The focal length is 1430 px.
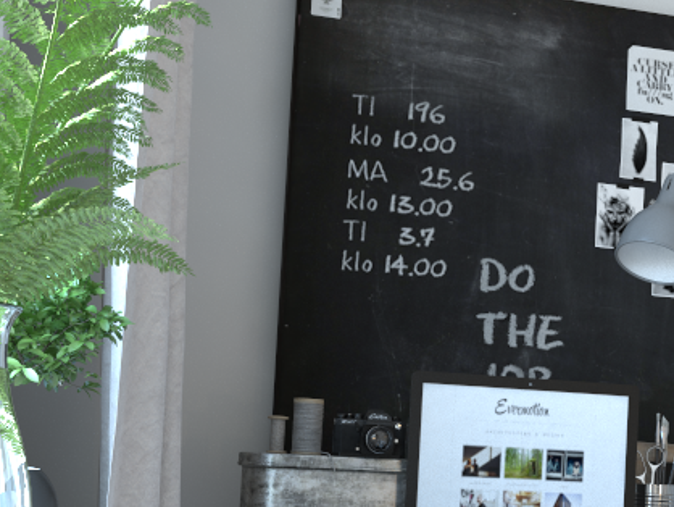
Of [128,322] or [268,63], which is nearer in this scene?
[128,322]

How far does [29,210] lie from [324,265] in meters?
1.80

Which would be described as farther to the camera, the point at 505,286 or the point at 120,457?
the point at 505,286

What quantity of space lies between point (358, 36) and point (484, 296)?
586mm

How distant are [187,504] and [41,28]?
1.92m

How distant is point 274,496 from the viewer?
2.52 m

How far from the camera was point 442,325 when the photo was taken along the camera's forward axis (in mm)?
2937

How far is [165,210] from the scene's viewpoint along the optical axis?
2128 millimetres

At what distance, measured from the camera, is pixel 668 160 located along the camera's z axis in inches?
121

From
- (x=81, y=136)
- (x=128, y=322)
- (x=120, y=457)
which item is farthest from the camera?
(x=120, y=457)

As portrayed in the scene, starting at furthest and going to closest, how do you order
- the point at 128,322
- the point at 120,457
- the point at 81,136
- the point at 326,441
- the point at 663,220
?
the point at 326,441, the point at 663,220, the point at 120,457, the point at 128,322, the point at 81,136

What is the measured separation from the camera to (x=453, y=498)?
8.41 ft

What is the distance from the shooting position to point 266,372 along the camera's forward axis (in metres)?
2.92

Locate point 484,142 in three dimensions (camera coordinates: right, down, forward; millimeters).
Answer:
(308, -231, 3006)

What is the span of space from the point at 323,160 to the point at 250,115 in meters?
0.18

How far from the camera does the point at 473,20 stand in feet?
9.96

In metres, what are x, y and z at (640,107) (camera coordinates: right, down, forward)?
(0.66, -0.32, 3.08)

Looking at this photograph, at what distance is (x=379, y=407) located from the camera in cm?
289

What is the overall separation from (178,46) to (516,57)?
77.8 inches

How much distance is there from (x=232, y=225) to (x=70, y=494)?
62 centimetres

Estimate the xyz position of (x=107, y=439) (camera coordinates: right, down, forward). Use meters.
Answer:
(-0.37, 0.30, 2.35)

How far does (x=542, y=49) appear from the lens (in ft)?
10.0

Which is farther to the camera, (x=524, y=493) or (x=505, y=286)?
(x=505, y=286)
